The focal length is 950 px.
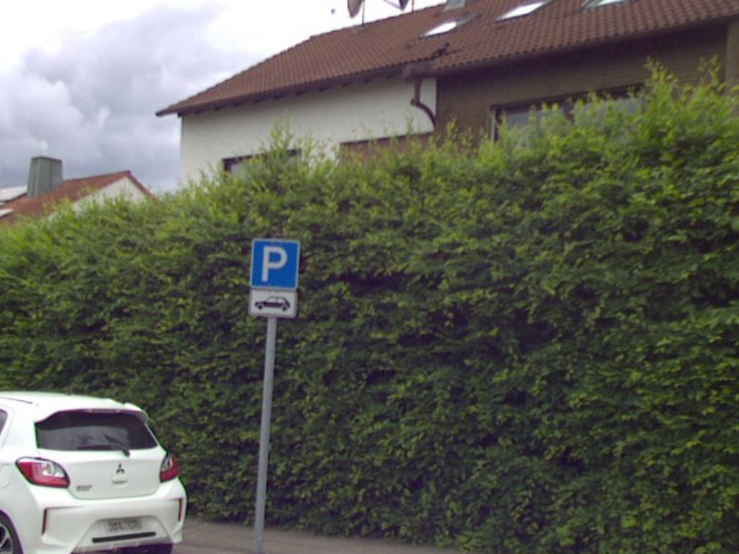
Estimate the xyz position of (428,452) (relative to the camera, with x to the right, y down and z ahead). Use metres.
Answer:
(0.55, 1.61, 8.99)

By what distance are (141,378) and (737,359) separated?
6.78 meters

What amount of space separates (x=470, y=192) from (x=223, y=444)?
3765 mm

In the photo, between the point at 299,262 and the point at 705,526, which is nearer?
the point at 705,526

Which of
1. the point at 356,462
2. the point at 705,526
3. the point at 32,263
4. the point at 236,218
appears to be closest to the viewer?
the point at 705,526

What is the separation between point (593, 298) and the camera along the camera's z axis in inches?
338

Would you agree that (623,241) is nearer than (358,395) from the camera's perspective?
Yes

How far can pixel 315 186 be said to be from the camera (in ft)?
36.1

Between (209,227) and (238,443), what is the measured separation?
2466mm

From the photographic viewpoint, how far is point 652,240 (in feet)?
28.0

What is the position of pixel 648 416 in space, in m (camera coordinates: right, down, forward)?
(2.23, 1.11, 7.88)

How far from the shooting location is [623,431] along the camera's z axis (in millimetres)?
7989

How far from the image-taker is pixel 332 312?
10.0 meters

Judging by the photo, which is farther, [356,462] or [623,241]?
[356,462]

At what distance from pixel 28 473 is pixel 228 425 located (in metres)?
3.74

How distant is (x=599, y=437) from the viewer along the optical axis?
819 centimetres

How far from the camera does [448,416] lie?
884cm

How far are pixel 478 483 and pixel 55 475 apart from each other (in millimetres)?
3663

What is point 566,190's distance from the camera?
343 inches

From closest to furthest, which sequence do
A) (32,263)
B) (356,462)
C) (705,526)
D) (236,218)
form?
(705,526) → (356,462) → (236,218) → (32,263)

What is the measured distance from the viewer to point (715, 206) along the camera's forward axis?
848 centimetres

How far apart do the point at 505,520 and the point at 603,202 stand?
2.85m

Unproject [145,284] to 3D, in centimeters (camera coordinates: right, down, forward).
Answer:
(-275, 8, 1156)
